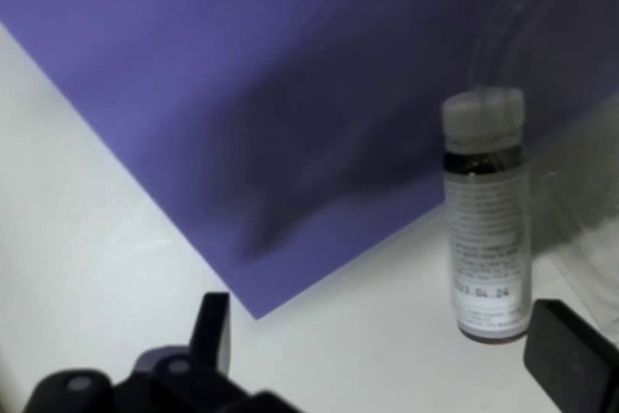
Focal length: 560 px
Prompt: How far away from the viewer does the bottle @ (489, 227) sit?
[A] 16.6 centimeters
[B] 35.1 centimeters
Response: [A]

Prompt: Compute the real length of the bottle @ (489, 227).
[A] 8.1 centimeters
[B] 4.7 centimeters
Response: [A]

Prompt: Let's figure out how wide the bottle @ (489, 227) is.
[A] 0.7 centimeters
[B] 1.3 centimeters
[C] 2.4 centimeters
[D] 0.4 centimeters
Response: [C]

